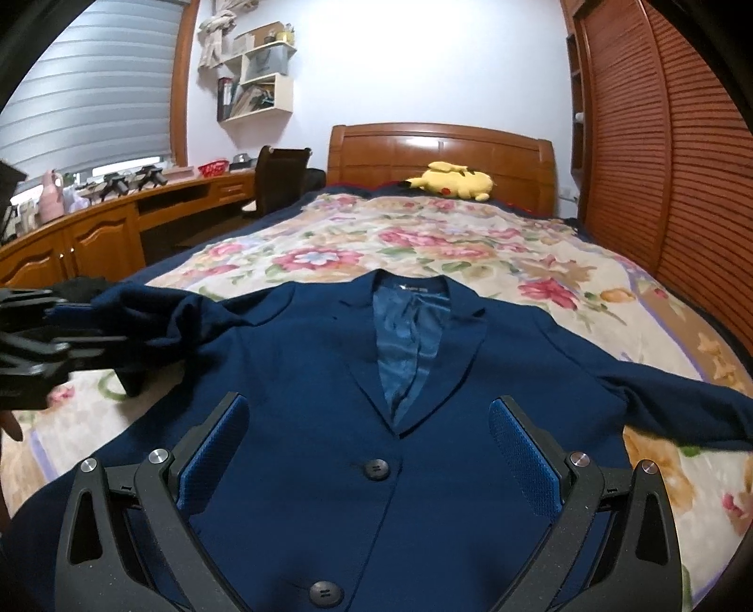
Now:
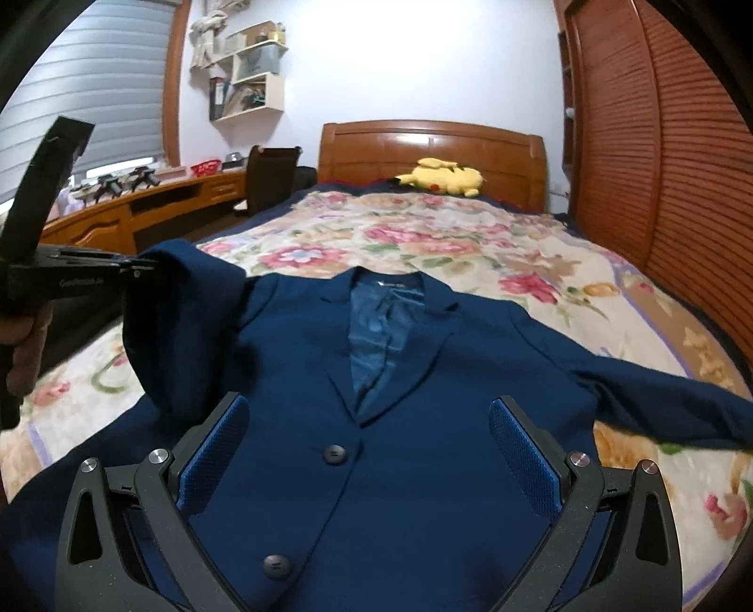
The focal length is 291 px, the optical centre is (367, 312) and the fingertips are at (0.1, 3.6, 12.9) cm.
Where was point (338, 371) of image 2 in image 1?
[366, 379]
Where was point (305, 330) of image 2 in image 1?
[327, 336]
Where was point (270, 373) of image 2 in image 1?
[292, 381]
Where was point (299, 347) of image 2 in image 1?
[322, 353]
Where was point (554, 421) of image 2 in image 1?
[584, 425]
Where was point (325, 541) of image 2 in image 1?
[374, 560]
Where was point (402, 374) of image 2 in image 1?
[436, 381]
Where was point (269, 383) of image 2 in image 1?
[292, 392]
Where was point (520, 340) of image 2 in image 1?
[549, 345]
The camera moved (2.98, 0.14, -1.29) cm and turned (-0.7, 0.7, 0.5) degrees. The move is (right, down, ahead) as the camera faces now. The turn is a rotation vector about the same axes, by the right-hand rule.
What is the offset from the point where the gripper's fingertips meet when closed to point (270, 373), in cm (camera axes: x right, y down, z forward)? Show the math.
Match in image 1: (292, 381)
Lens distortion: too large to triangulate
Depth ≈ 28.1 cm
Right of the camera ≈ -9.9 cm
Down from the camera ≈ 6.2 cm
From the fingertips = (right, down, depth) - fingertips = (-9.9, 6.2, 28.1) - (0.1, 3.6, 12.9) = (-10.0, 2.6, 15.2) cm
Between the fingers? no
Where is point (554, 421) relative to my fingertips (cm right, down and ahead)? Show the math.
Match in image 1: (584, 425)
Lens distortion: too large to triangulate
Depth ≈ 20.2 cm
Right of the camera ≈ 16.3 cm
Down from the camera ≈ 9.5 cm
From the fingertips = (right, down, depth) - fingertips = (16.3, 9.5, 20.2) - (0.1, 3.6, 12.9) = (16.2, 5.9, 7.3) cm
Between the fingers? no
